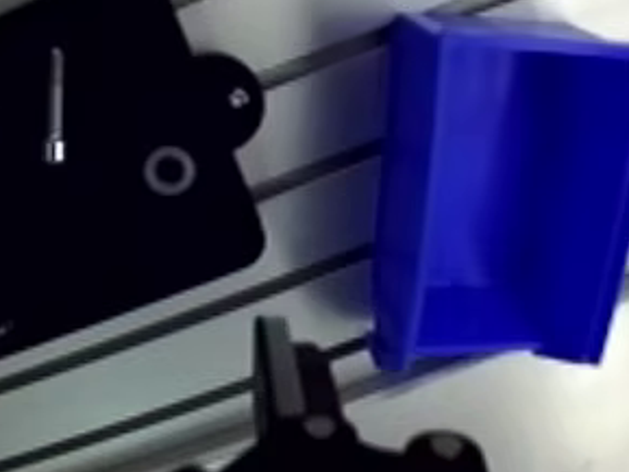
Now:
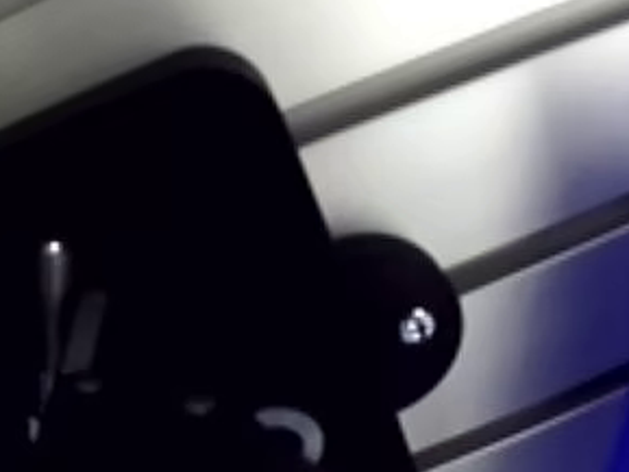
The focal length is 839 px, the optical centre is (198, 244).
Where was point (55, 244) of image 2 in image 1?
[58, 49]
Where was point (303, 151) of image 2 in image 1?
[178, 11]
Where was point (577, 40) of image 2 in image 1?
out of view
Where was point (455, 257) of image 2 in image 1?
[261, 67]
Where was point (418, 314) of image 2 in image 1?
[239, 91]
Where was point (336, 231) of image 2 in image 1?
[195, 52]
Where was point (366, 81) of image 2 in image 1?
out of view
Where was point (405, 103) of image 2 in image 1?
out of view
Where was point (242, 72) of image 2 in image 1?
out of view
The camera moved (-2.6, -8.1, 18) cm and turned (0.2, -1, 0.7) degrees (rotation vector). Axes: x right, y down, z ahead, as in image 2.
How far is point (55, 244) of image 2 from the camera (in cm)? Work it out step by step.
Same point in image 1: (58, 49)
Lens distortion: small
With the camera's turn undone = (58, 49) rotated by (-0.2, 1, -0.7) degrees = (71, 54)
Disparity in y = 54 − 244 = -190 px
Pixels from centre = 54 − 244 = -190 px
Depth = (focal length × move down − pixels from centre × move ahead) ÷ disparity = (839 × (-8.1) − (-190) × 18) ÷ (-190) = (-6795.9 − (-3420)) ÷ (-190) = -3375.9 ÷ (-190) = 17.8 cm
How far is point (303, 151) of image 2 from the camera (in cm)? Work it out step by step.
Same point in image 1: (178, 11)
Lens distortion: too large to triangulate
Depth by eye ≈ 17.6 cm
